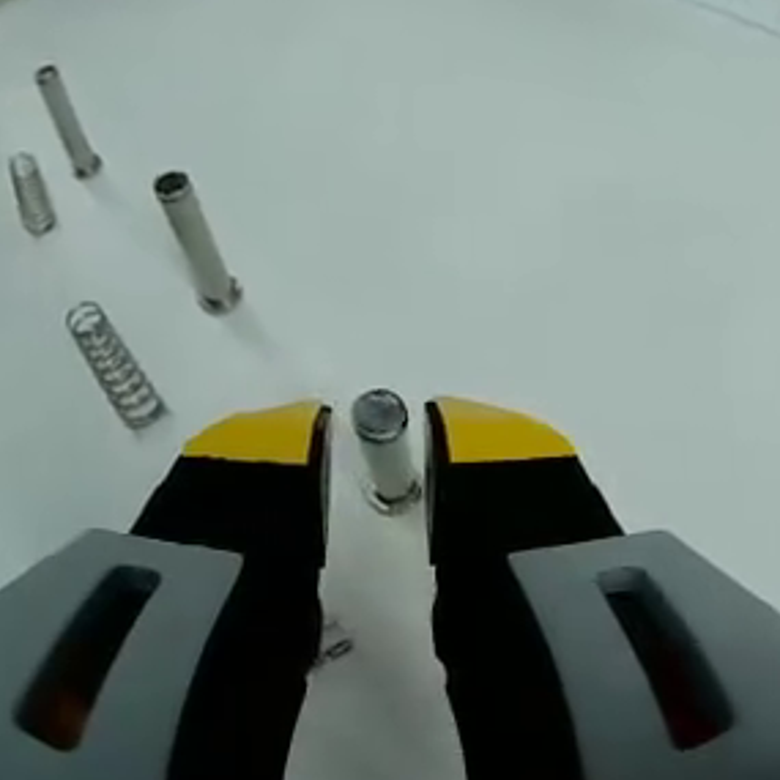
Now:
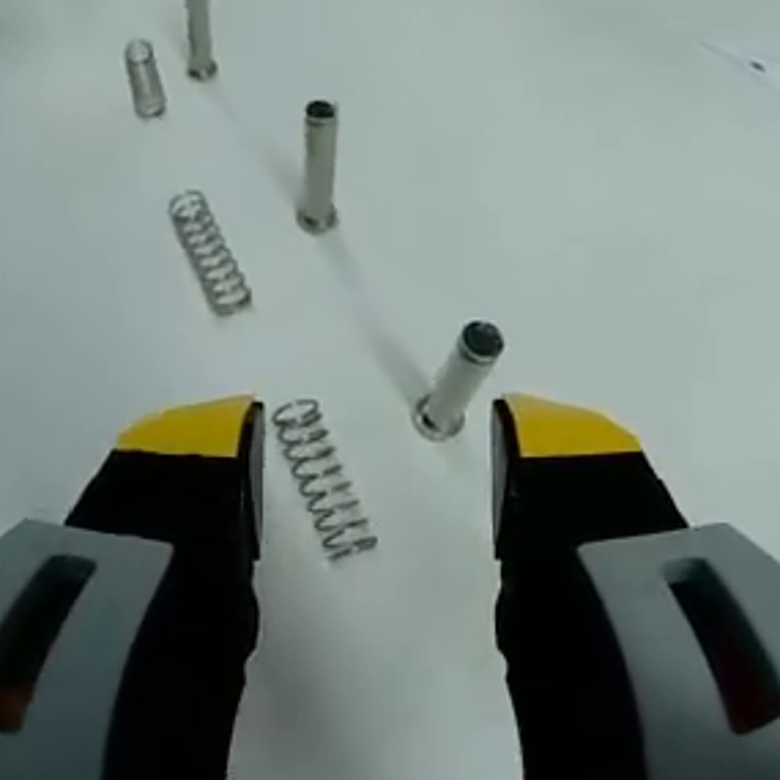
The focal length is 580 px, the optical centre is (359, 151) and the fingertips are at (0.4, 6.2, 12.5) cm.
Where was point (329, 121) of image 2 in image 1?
[184, 192]
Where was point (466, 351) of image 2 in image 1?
[362, 433]
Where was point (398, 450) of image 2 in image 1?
[358, 524]
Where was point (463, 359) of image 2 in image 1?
[362, 442]
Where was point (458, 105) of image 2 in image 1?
[355, 126]
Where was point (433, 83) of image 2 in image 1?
[325, 110]
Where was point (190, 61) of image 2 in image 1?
[73, 161]
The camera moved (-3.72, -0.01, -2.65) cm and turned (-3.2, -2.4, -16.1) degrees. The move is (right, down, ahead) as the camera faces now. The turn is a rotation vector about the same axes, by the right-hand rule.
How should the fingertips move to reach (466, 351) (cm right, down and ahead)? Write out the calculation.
Same point in image 1: (362, 433)
Lens distortion: too large to triangulate
Estimated depth ≈ 13.8 cm
Right of the camera ≈ 2.7 cm
Down from the camera ≈ 5.0 cm
From the fingertips = (right, down, depth) - fingertips = (2.7, 5.0, 13.8) - (0.4, 6.2, 12.5) = (2.3, -1.2, 1.3) cm
Between the fingers? maybe
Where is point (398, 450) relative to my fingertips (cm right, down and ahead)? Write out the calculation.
Same point in image 1: (358, 524)
Lens distortion: too large to triangulate
Estimated depth ≈ 16.6 cm
Right of the camera ≈ 1.2 cm
Down from the camera ≈ 9.4 cm
From the fingertips = (right, down, depth) - fingertips = (1.2, 9.4, 16.6) - (0.4, 6.2, 12.5) = (0.8, 3.2, 4.1) cm
Between the fingers? no
